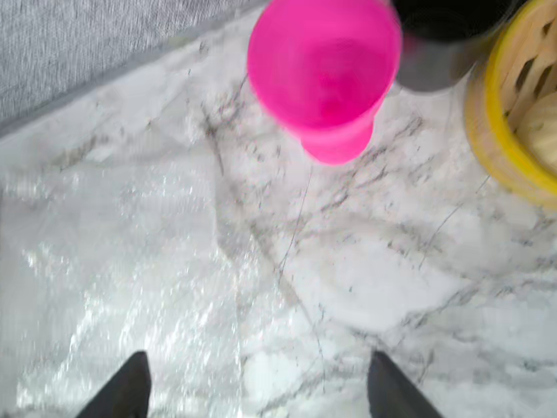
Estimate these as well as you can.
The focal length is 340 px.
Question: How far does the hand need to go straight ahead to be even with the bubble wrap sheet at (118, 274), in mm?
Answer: 258 mm

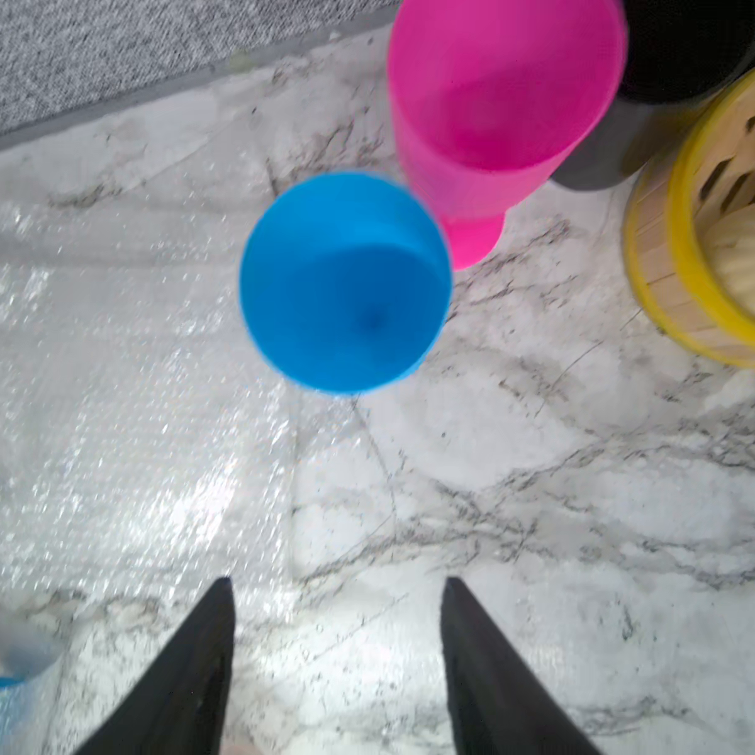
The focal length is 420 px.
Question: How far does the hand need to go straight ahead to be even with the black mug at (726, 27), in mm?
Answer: 200 mm

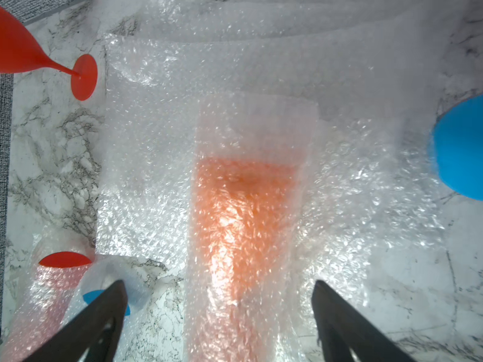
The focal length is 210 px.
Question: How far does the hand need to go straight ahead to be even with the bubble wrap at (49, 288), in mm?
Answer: 128 mm

